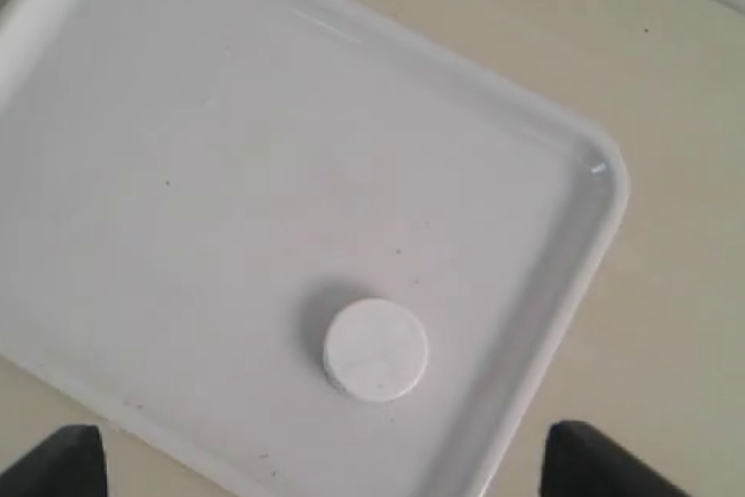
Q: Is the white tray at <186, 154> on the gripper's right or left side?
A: Hmm, left.
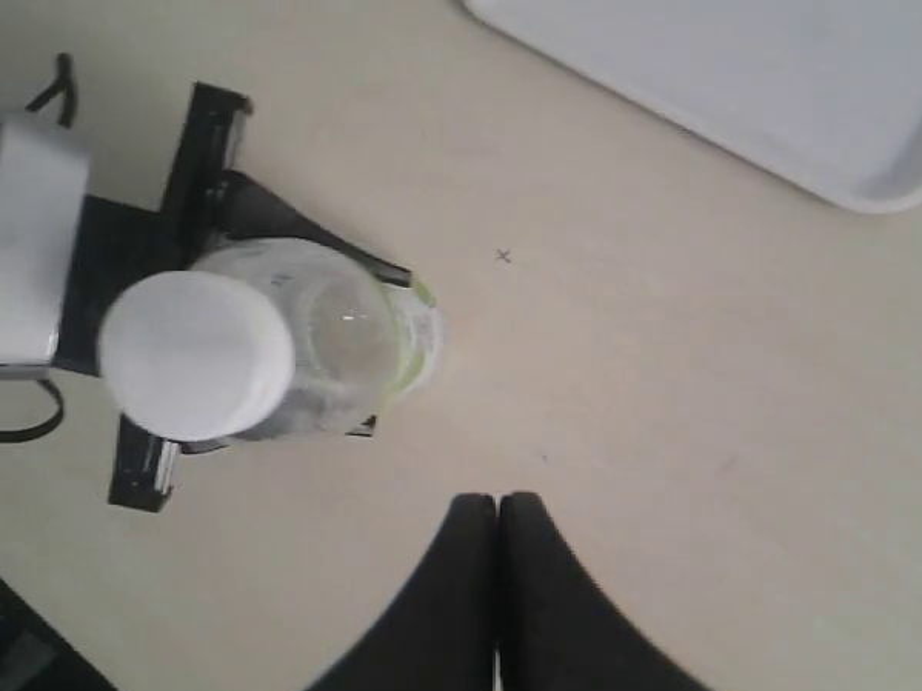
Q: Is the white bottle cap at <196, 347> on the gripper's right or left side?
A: Hmm, left.
